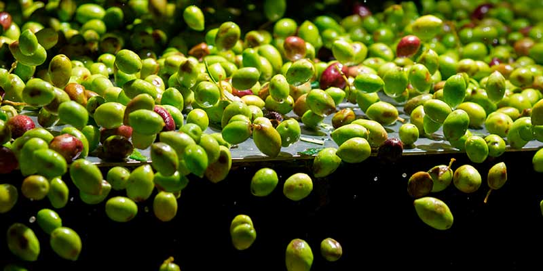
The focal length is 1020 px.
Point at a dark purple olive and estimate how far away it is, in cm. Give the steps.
Position in the image: (66, 146)
Edge pixels: (51, 140), (81, 152)
Size in the image = sqrt((81 - 51)^2 + (152 - 140)^2) = 32 px
True size ≈ 2.0 cm
Depth = focal length * true size / size in the image = 1020 * 2.0 / 32 = 63.8 cm
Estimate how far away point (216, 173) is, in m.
0.662
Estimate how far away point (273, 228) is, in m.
0.712
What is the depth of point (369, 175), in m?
0.720
